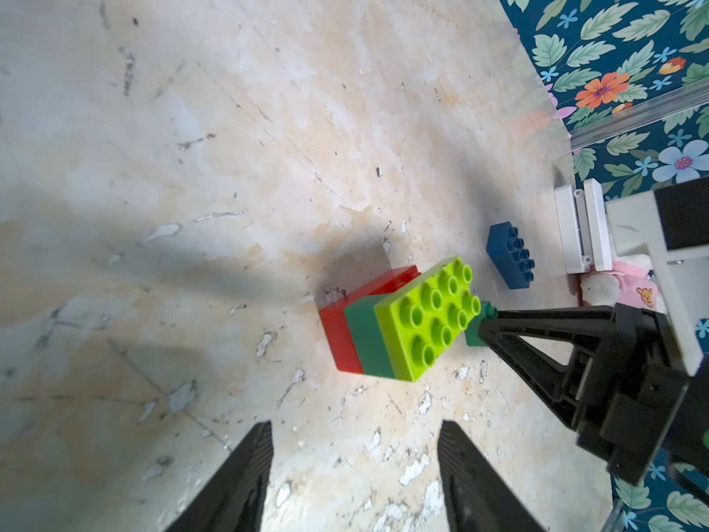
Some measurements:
- Estimate the actual length of the loose blue brick at (511,253). Measure in centimeters.
= 7.3
- Can you estimate how wide the loose blue brick at (511,253) actually is (centimeters)?
= 3.3
- Which of these two is further from the camera: the lime-green brick at (427,318), the loose blue brick at (511,253)?
= loose blue brick
